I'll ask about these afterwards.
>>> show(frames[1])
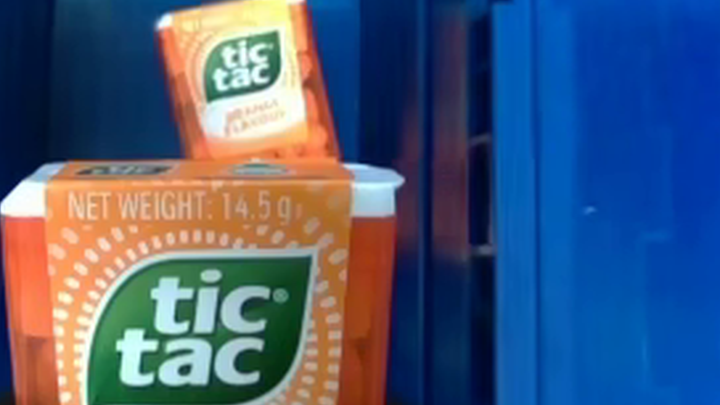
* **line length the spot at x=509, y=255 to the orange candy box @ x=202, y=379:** 77 mm
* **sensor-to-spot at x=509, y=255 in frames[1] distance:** 144 mm
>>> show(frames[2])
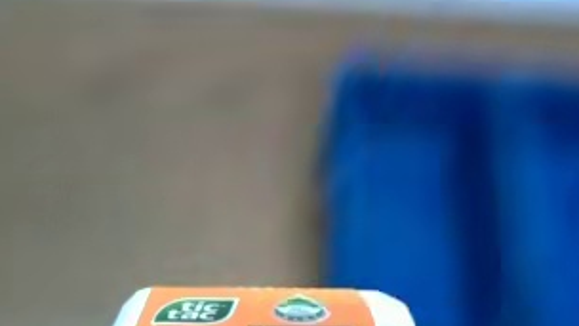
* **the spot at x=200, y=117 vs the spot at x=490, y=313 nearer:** the spot at x=490, y=313
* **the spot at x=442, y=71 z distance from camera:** 373 mm
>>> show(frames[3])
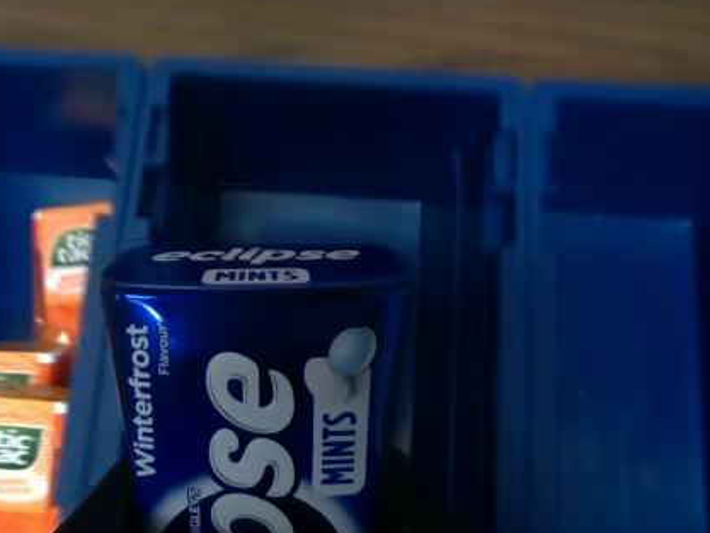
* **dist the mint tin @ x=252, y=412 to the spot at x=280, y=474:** 8 mm
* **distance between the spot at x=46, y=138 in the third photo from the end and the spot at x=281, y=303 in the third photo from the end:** 135 mm
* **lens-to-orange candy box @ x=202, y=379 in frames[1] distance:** 76 mm
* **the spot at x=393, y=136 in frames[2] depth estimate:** 395 mm
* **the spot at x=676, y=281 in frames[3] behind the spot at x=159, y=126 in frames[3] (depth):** 85 mm
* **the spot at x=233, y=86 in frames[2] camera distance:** 408 mm
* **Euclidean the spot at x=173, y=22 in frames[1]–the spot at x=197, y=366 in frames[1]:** 131 mm
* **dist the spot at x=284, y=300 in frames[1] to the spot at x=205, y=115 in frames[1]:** 121 mm
